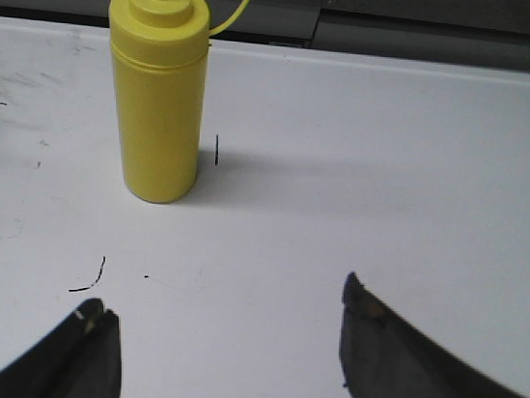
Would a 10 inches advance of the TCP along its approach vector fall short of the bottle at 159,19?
Nope
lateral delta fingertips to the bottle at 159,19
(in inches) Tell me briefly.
About 1.5 inches left, I think.
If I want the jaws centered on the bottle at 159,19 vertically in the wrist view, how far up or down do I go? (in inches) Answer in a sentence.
I'd say 2.8 inches up.
